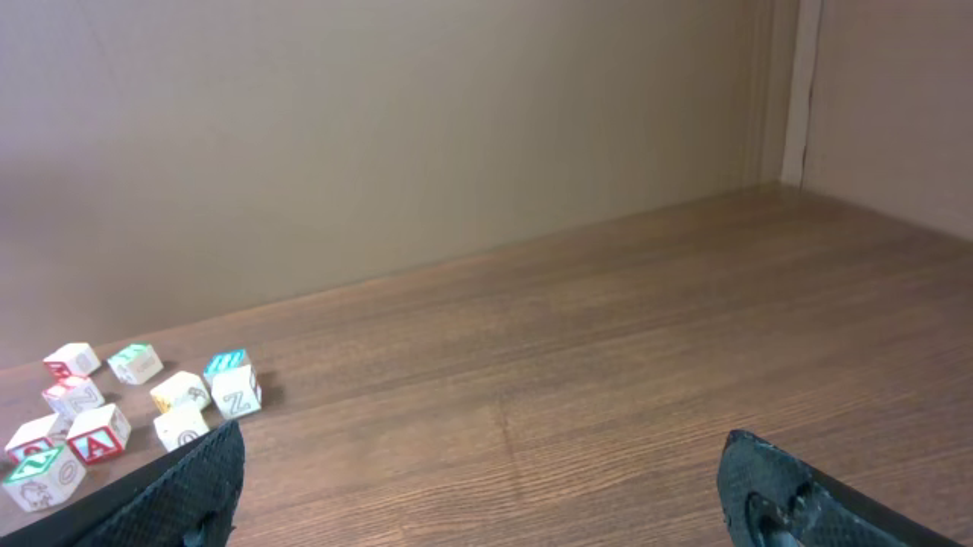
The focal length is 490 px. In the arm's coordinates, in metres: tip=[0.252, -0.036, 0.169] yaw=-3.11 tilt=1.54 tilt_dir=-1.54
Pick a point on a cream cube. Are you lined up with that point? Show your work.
Cream cube: at (41, 483)
Going straight down, the gripper lands: below the picture
Gap right in the picture ~ -0.350 m
Gap up in the picture ~ 0.177 m
Picture right, in the arm's axes = (cos(yaw), sin(yaw)) = (cos(-3.11), sin(-3.11)) = (-1.000, -0.032)
Picture up, in the arm's axes = (-sin(yaw), cos(yaw)) = (0.032, -1.000)
Move = gap right * picture right + gap up * picture up = -0.350 * (-1.000, -0.032) + 0.177 * (0.032, -1.000) = (0.356, -0.166) m
Target = tip + move = (0.252, -0.036) + (0.356, -0.166) = (0.608, -0.202) m
Distance to move = sqrt(0.356**2 + (-0.166)**2) = 0.393 m
Lined up (within 0.02 m)? 0.393 >= 0.02, so no
